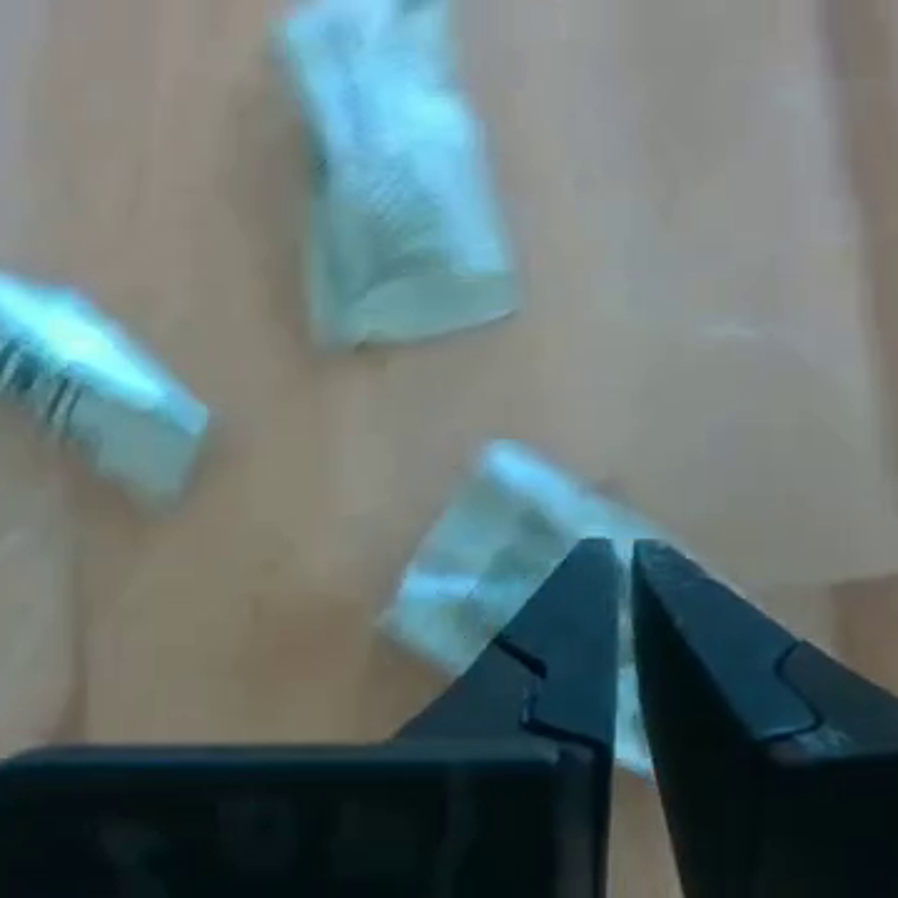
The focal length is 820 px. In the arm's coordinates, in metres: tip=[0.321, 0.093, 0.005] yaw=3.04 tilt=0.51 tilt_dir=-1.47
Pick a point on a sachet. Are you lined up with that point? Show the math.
Sachet: at (480, 582)
Spot straight below the gripper: (641, 581)
Error right in the picture ≈ -0.023 m
Error up in the picture ≈ 0.000 m
Picture right, in the arm's axes = (cos(yaw), sin(yaw)) = (cos(3.04), sin(3.04)) = (-0.995, 0.101)
Picture up, in the arm's axes = (-sin(yaw), cos(yaw)) = (-0.101, -0.995)
Move = error right × picture right + error up × picture up = -0.023 × (-0.995, 0.101) + 0.000 × (-0.101, -0.995) = (0.023, -0.002) m
Goal = tip + move = (0.321, 0.093) + (0.023, -0.002) = (0.344, 0.091) m
Distance to move = √(0.023² + (-0.002)²) = 0.023 m
Lined up (within 0.02 m)? 0.023 ≥ 0.02, so no
